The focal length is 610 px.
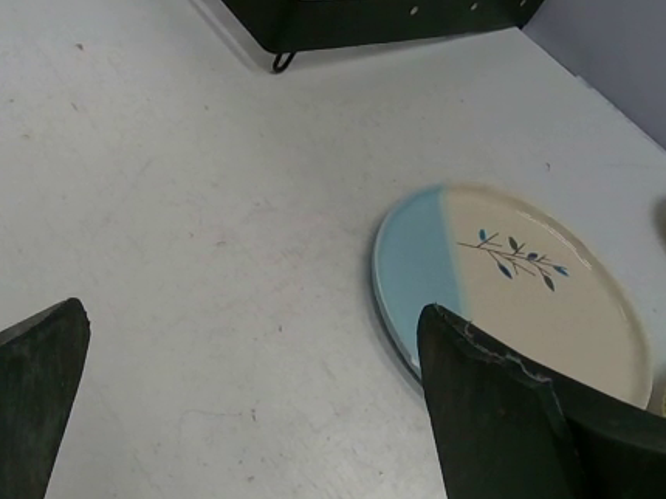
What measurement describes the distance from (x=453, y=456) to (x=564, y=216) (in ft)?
1.45

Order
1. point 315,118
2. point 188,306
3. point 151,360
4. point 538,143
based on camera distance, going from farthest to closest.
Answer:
point 538,143 → point 315,118 → point 188,306 → point 151,360

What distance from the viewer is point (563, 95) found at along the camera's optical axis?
0.66 metres

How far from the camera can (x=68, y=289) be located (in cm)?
31.9

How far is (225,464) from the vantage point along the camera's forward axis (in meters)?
0.30

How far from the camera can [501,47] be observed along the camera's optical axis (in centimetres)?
67.4

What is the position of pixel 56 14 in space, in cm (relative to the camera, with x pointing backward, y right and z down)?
(-44.8, -21.3, -18.1)

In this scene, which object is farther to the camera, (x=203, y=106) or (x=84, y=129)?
(x=203, y=106)

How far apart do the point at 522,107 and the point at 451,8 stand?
118mm

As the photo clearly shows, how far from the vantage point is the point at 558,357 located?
41.4 centimetres

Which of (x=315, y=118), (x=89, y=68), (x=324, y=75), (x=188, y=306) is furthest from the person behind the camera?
(x=324, y=75)

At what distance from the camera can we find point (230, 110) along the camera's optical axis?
454 mm

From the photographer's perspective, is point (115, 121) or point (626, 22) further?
point (626, 22)

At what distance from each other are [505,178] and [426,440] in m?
0.26

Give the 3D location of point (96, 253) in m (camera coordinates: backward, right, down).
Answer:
(-0.339, -0.136, 0.002)

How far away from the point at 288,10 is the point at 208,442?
1.034 ft

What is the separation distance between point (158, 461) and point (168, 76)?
0.29 m

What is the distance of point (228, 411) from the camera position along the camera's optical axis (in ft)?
1.03

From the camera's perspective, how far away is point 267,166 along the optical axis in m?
0.43

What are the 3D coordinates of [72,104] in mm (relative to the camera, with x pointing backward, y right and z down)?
(-399, -178, -99)

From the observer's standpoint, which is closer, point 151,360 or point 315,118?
point 151,360

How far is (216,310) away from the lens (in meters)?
0.35

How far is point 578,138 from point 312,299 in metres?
0.37
